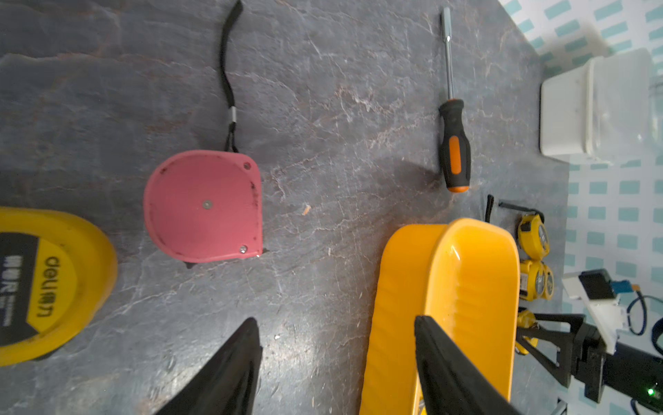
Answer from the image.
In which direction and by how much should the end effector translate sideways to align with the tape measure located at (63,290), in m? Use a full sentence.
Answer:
Laterally, the tape measure located at (63,290) lies away from the gripper tips by 0.109 meters left.
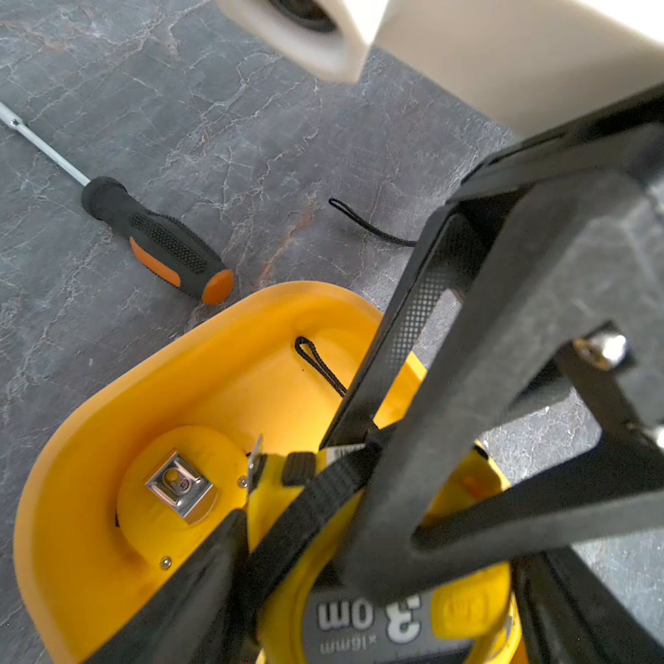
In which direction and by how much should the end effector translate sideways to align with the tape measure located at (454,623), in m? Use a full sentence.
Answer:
Laterally, the tape measure located at (454,623) lies away from the gripper tips by 0.017 meters right.
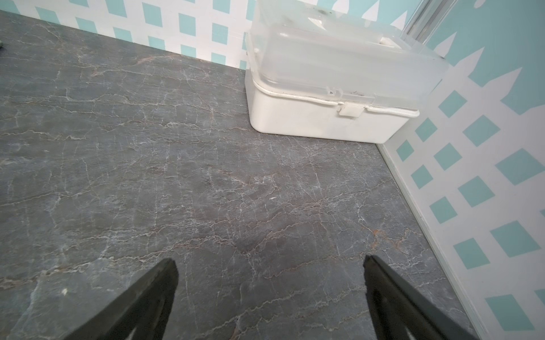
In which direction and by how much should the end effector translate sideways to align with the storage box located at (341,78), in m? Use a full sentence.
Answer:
Laterally, the storage box located at (341,78) lies away from the gripper tips by 0.089 meters right.
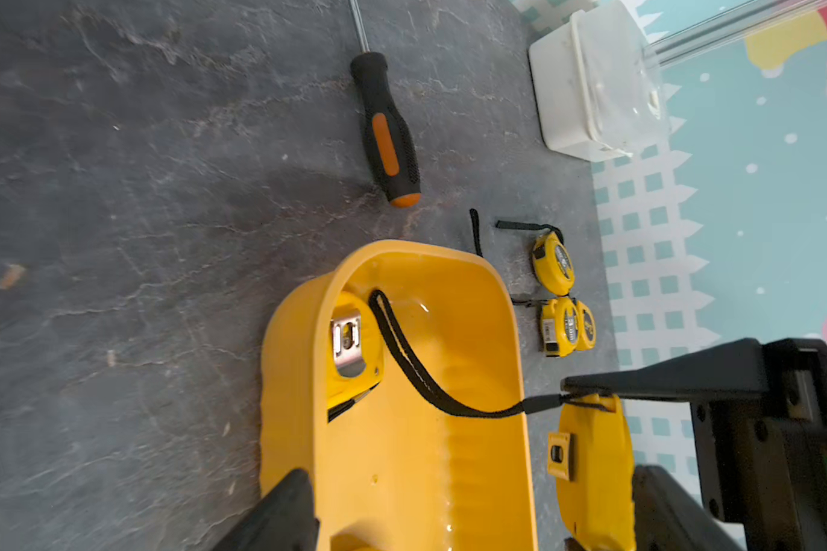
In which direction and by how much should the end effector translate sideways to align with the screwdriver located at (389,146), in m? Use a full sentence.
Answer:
Laterally, the screwdriver located at (389,146) lies away from the gripper tips by 0.052 meters left.
